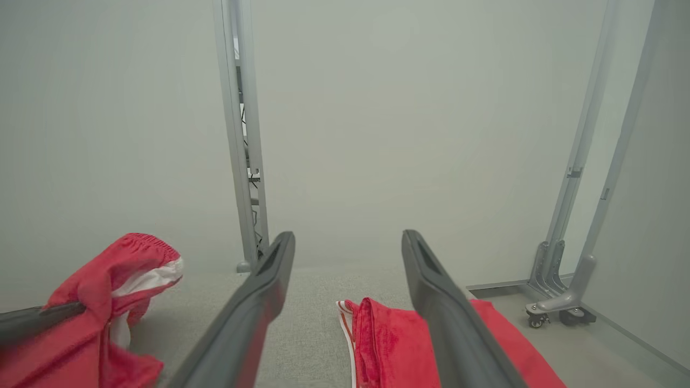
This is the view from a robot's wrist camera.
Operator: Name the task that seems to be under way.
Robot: Handling or folding red clothing
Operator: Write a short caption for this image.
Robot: Robot gripper among red fabric items
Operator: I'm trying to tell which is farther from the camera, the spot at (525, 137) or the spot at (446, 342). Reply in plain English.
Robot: Between the spot at (446, 342) and the spot at (525, 137), the one that lies farther from the camera is the spot at (525, 137).
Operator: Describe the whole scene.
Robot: Two dark gripper fingers reach forward over a grey surface, with red fabric with white details on the left and right. A dark tool tip touches the fabric on the left. Behind are pale panels with metal frames, one of them standing on casters.
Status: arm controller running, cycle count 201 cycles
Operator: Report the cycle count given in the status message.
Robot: 201 cycles
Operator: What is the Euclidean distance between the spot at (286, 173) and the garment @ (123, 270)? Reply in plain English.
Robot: The distance of the spot at (286, 173) from the garment @ (123, 270) is about 48.5 cm.
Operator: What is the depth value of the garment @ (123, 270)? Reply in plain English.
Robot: From the lens, the garment @ (123, 270) is about 24.0 cm away.
